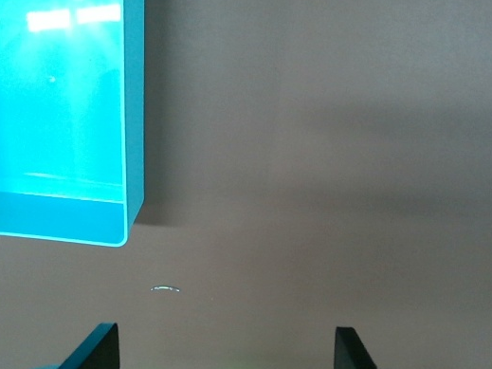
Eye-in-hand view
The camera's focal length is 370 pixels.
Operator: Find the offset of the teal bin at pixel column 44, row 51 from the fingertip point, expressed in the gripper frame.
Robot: 23.1 cm left, 22.1 cm up and 28.1 cm forward
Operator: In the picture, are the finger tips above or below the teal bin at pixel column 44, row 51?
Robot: below
